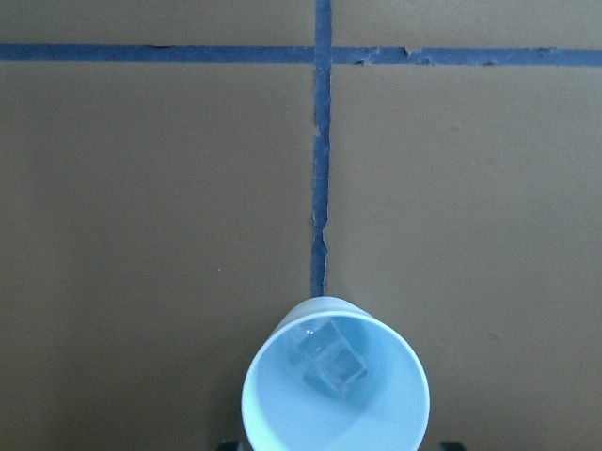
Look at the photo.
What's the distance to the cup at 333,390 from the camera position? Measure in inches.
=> 9.8in
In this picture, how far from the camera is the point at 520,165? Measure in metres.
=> 0.256m
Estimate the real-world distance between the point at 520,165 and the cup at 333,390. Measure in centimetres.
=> 17.0cm
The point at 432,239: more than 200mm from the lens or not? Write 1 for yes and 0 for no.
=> 1
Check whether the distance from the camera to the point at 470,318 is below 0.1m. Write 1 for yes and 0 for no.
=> 0
